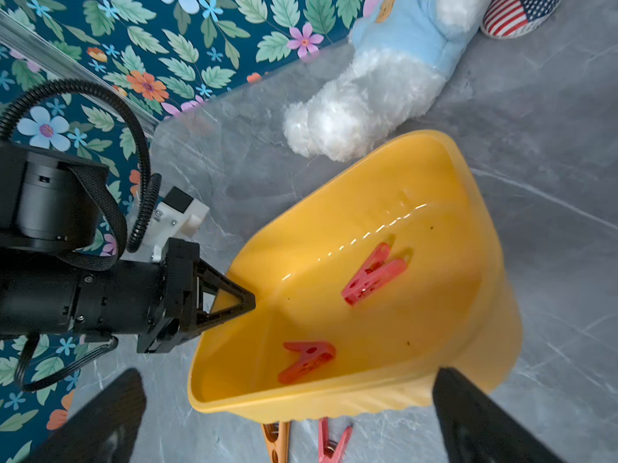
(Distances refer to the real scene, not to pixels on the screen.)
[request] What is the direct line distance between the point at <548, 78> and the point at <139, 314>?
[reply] approx 16.1 in
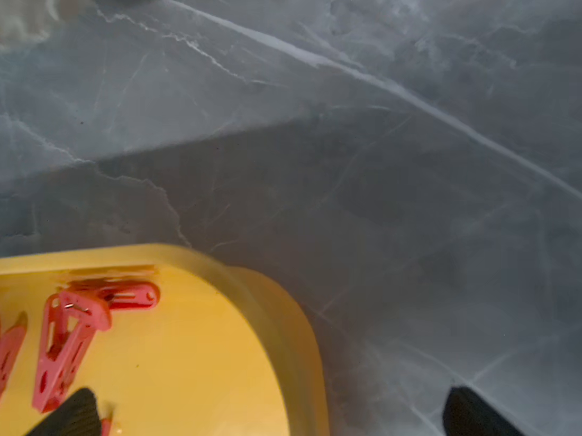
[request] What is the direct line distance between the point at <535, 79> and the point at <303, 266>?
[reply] approx 4.4 in
